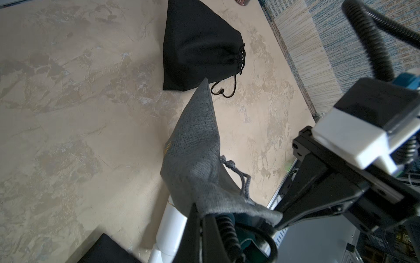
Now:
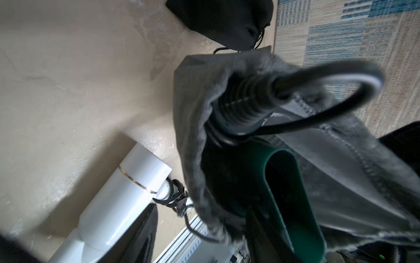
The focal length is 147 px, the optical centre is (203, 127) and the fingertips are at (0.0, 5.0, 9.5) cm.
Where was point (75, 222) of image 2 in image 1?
[154, 239]
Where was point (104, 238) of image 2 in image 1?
[170, 247]
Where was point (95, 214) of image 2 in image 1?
[161, 233]
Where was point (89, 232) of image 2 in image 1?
[162, 245]
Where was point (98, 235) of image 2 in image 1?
[166, 246]
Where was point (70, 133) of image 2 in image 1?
[138, 188]
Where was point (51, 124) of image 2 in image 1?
[129, 186]
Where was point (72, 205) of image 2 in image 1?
[152, 229]
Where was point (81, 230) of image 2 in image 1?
[158, 244]
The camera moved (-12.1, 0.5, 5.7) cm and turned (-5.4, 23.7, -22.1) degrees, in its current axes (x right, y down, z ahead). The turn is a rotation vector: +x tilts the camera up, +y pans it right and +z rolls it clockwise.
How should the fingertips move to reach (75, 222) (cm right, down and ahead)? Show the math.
Same point in image 1: (154, 239)
Lens distortion: small, but non-square pixels can throw off triangulation
Estimated depth ≈ 19.8 cm
Right of the camera ≈ -17.1 cm
Down from the camera ≈ 12.0 cm
Offset = (right, down, depth) − fingertips = (-17.1, 12.0, 19.8) − (0.0, 5.0, 9.5) = (-17.1, 7.0, 10.3) cm
Between the fingers? no
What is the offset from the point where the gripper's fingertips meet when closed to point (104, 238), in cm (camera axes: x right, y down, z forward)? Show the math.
Same point in image 1: (170, 247)
Lens distortion: small, but non-square pixels can throw off triangulation
Estimated depth ≈ 17.5 cm
Right of the camera ≈ -11.8 cm
Down from the camera ≈ 12.3 cm
Offset = (right, down, depth) − fingertips = (-11.8, 12.3, 17.5) − (0.0, 5.0, 9.5) = (-11.8, 7.3, 8.0) cm
Between the fingers? no
